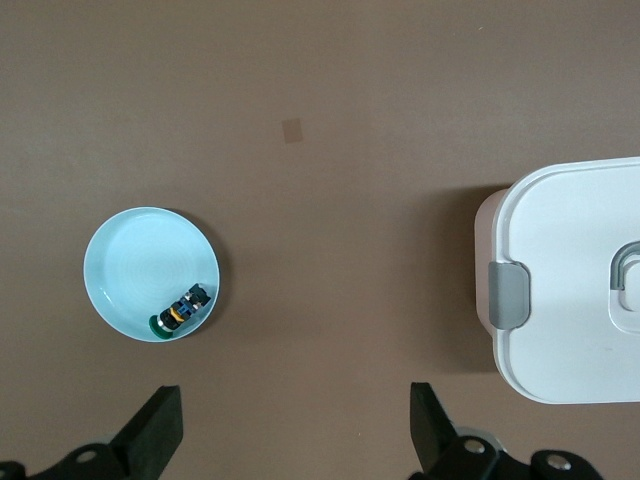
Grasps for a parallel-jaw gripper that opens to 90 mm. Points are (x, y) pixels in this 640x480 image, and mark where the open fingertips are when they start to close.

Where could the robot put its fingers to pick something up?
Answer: [[166, 299], [187, 340]]

